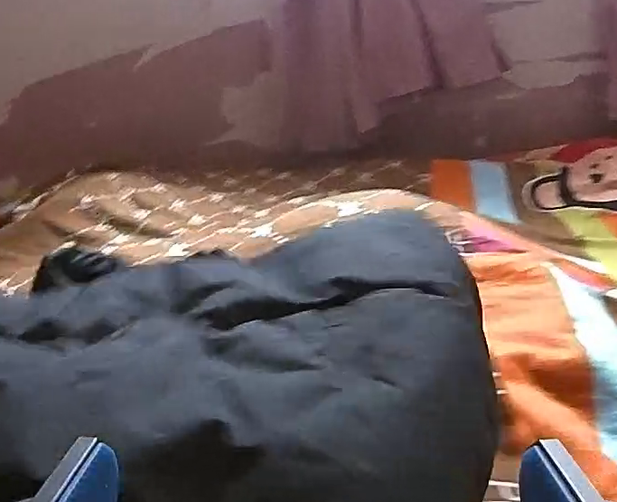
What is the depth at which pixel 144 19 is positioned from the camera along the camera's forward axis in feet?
3.898

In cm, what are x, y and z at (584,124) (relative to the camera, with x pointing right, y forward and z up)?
(62.9, 114.0, 30.0)

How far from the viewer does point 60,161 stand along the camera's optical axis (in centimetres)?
132.1

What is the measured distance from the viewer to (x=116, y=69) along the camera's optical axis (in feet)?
4.043

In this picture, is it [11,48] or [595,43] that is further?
[11,48]

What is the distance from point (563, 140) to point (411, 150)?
1.173ft

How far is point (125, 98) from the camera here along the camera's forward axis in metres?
1.255

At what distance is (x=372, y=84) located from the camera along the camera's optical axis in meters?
1.090

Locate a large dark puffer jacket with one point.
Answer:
[183, 388]

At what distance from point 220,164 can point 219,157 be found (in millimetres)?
62

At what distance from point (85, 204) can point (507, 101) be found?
89.8 centimetres

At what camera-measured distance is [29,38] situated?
3.985ft

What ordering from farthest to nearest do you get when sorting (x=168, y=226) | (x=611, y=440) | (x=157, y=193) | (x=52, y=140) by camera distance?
(x=52, y=140) → (x=157, y=193) → (x=168, y=226) → (x=611, y=440)

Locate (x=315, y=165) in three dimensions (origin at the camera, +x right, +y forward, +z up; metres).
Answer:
(0.014, 1.123, 0.175)

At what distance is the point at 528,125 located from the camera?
1.157 metres

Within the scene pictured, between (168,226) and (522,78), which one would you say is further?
(522,78)

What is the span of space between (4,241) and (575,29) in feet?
4.143

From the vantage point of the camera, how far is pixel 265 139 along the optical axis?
49.34 inches
